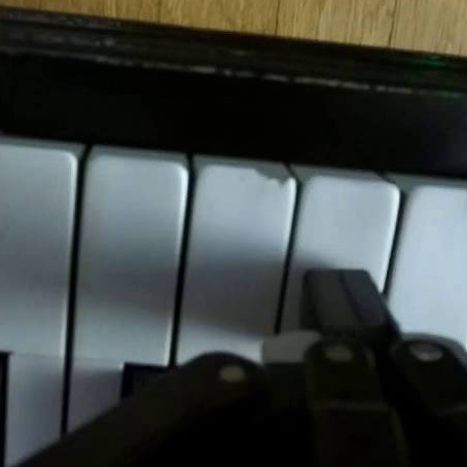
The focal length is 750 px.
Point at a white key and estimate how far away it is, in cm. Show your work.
Position in the image: (345, 225)
Edge pixels: (293, 248), (388, 260)
Span in pixels = sqrt((388 - 293)^2 + (260 - 248)^2) = 96 px
True span ≈ 2.1 cm
Depth = focal length * true span / span in pixels = 750 * 2.1 / 96 = 16.4 cm
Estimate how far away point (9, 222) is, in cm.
16.1
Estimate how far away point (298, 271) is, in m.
0.167
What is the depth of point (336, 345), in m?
0.129
